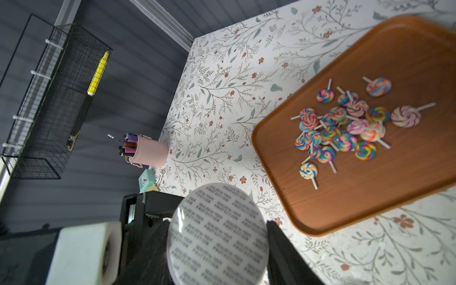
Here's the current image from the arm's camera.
Up or down in the image to point at the brown tray at pixel x=406, y=51?
1. down 2. up
=> 2
does the gripper need to shift left to line up with the brown tray at pixel x=406, y=51
1. No 2. Yes
=> 1
Please report the left/right offset of the round lid at pixel x=217, y=246 from the gripper. Use mm.
=> left 2 millimetres
